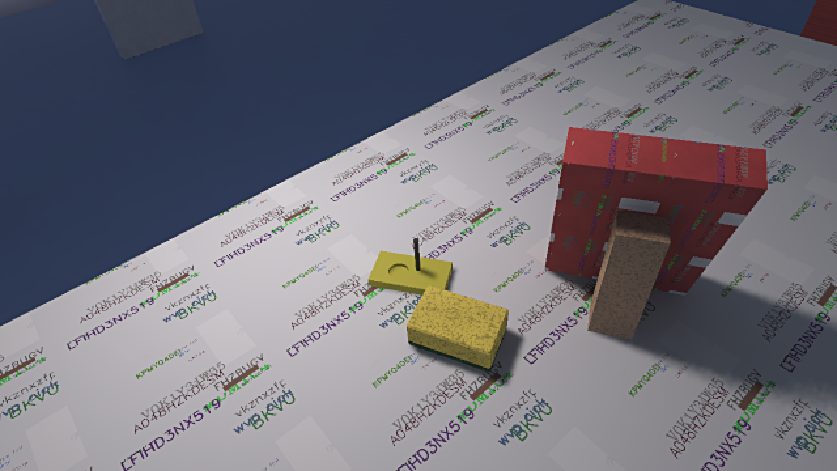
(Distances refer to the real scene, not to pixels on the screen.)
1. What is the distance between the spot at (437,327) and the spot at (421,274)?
About 100 millimetres.
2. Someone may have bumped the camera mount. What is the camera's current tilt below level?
About 44 deg.
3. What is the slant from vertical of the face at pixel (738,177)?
About 73 deg.
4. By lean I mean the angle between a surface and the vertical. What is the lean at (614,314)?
About 0 deg.
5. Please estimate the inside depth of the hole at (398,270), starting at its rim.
About 5 millimetres.
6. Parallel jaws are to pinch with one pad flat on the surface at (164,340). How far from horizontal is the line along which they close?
About 90 deg.
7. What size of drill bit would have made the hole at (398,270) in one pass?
About 25 millimetres.
